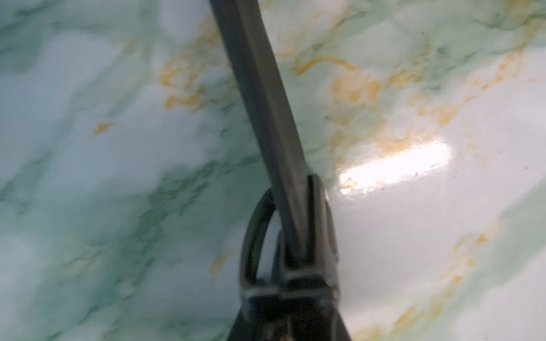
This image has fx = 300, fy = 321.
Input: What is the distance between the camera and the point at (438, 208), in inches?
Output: 3.8 in
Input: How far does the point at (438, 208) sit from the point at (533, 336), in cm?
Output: 6.9 cm
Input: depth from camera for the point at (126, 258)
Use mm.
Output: 95 mm
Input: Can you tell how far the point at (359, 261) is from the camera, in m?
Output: 0.101 m
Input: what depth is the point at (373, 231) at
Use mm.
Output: 97 mm
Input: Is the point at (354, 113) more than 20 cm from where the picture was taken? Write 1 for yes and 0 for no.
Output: 0
